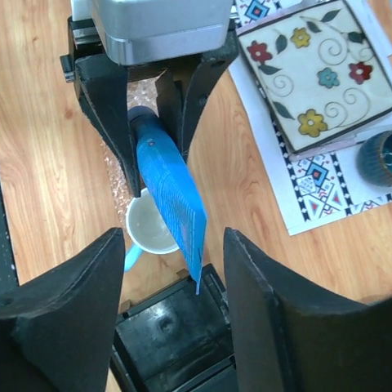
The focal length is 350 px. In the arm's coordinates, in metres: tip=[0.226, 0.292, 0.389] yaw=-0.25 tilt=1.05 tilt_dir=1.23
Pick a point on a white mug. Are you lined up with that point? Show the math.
White mug: at (149, 229)
Going straight down, the gripper lands at: (136, 247)
Offset right in the picture ≈ 0.020 m
Offset up in the picture ≈ 0.024 m
Picture right, in the arm's axes = (cos(yaw), sin(yaw)) = (cos(-0.25), sin(-0.25)) = (0.969, -0.247)
Picture up, in the arm's axes = (-sin(yaw), cos(yaw)) = (0.247, 0.969)
Move = offset right × picture right + offset up × picture up = 0.020 × (0.969, -0.247) + 0.024 × (0.247, 0.969) = (0.025, 0.018) m
Target = tip + move = (0.226, 0.292) + (0.025, 0.018) = (0.251, 0.310) m
Distance to move = √(0.025² + 0.018²) = 0.031 m
Lined up (within 0.02 m)? 0.031 ≥ 0.02, so no
